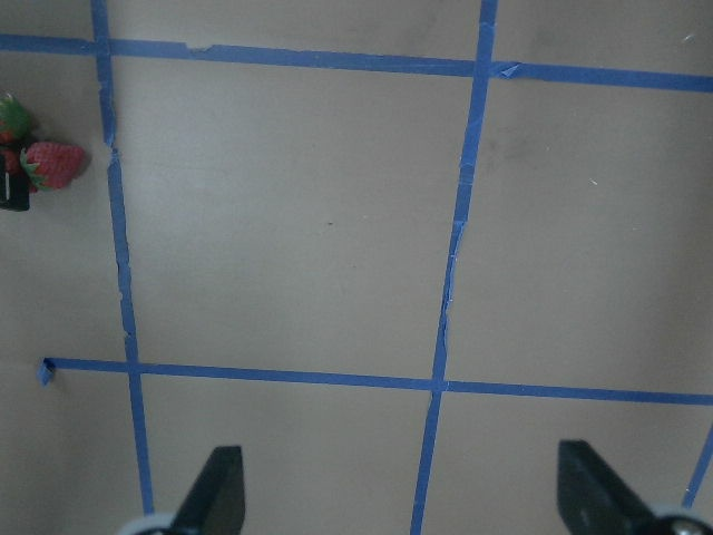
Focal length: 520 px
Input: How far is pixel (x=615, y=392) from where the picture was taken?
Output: 418 millimetres.
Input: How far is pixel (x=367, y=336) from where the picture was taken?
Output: 402 millimetres.
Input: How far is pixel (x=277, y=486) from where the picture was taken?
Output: 456 millimetres.
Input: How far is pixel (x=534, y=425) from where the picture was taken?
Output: 430 millimetres.
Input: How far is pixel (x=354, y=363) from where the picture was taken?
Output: 411 millimetres.
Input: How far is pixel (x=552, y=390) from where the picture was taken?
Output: 417 millimetres.
